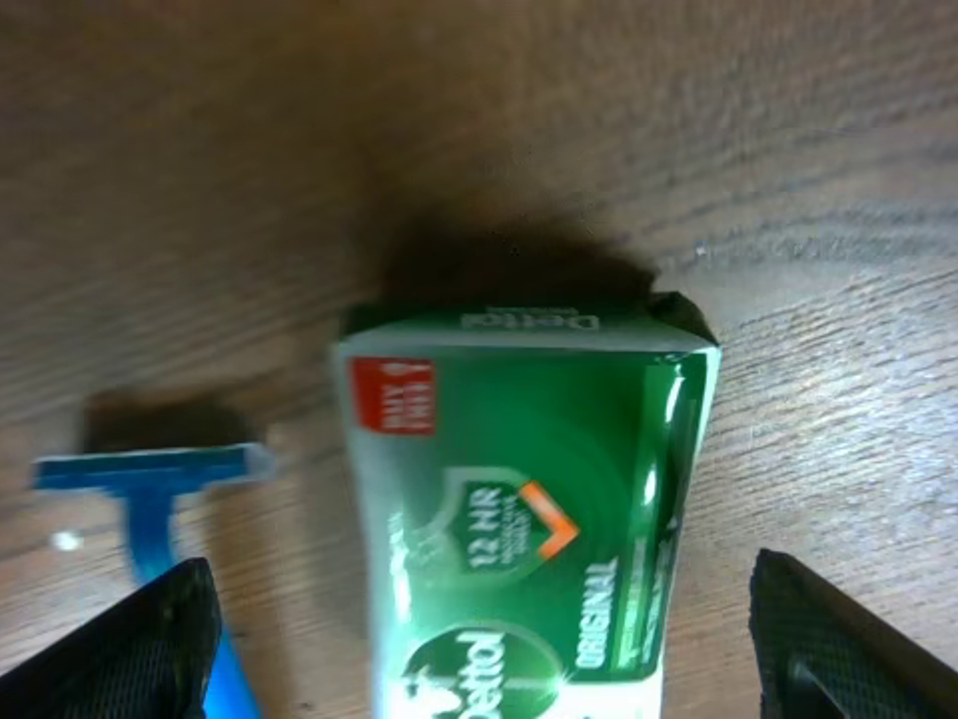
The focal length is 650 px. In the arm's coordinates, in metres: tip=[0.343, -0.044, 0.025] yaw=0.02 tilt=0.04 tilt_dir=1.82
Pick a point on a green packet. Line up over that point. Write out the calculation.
Green packet: pixel (527, 410)
Going straight down, the gripper lands at: (460, 565)
Offset right in the image: about 0.010 m
Offset up in the image: about 0.027 m
Image right, in the arm's axes = (cos(yaw), sin(yaw)) = (cos(0.02), sin(0.02)) = (1.000, 0.020)
Image up, in the arm's axes = (-sin(yaw), cos(yaw)) = (-0.020, 1.000)
Move = offset right * image right + offset up * image up = 0.010 * (1.000, 0.020) + 0.027 * (-0.020, 1.000) = (0.009, 0.027) m
New position = tip + move = (0.343, -0.044) + (0.009, 0.027) = (0.352, -0.017) m
Distance to move = sqrt(0.009^2 + 0.027^2) = 0.028 m
Lined up before the move (within 0.02 m)? 0.028 >= 0.02, so no
